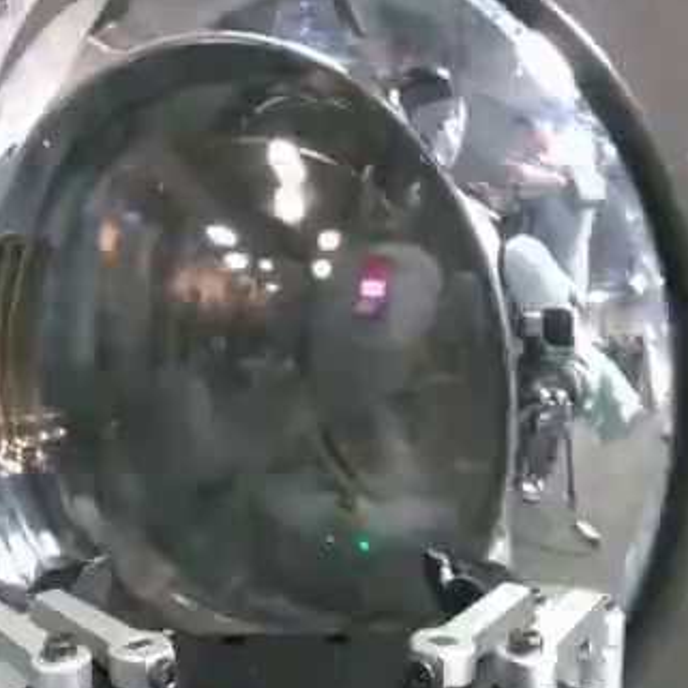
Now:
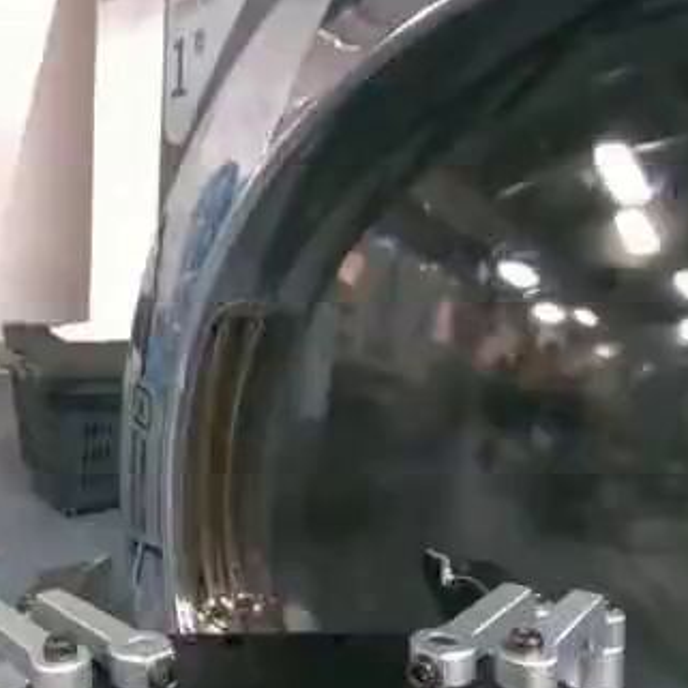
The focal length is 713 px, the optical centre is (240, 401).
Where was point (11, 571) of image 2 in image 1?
out of view
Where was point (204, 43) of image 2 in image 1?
out of view
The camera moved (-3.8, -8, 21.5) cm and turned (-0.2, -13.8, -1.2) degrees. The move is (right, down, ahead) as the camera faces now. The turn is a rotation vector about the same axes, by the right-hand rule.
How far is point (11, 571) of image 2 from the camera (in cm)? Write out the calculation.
In image 1: out of view, so can't triangulate
Depth by eye ≈ 141.7 cm
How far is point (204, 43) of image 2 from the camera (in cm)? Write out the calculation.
In image 1: out of view, so can't triangulate
Depth by eye ≈ 39.6 cm
